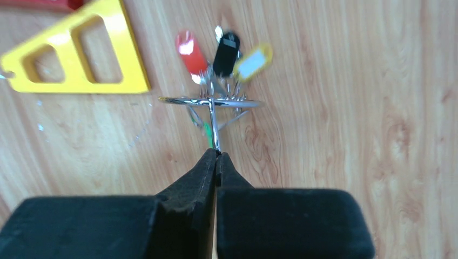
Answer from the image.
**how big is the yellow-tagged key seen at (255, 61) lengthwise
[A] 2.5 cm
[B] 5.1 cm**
[B] 5.1 cm

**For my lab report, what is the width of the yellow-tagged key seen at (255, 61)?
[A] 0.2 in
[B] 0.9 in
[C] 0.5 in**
[B] 0.9 in

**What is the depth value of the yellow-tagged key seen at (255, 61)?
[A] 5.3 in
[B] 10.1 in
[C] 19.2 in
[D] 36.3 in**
[B] 10.1 in

